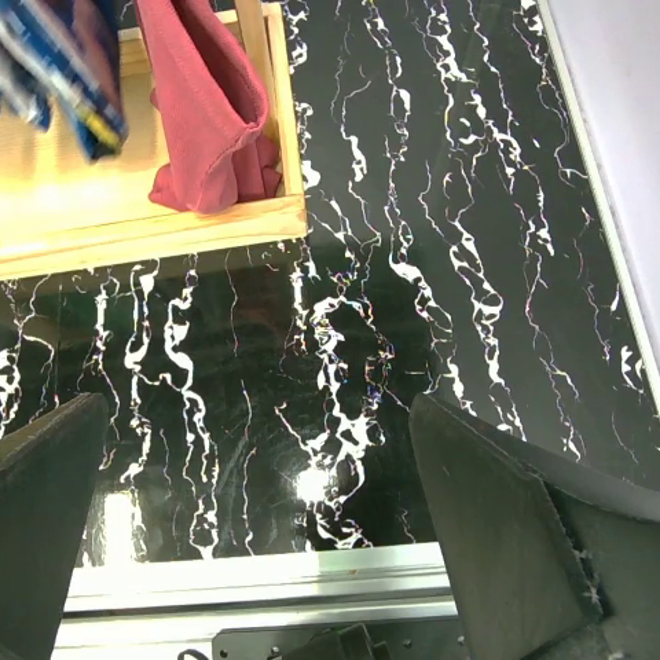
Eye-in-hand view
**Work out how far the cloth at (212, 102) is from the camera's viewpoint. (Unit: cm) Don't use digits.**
Twenty-eight centimetres.

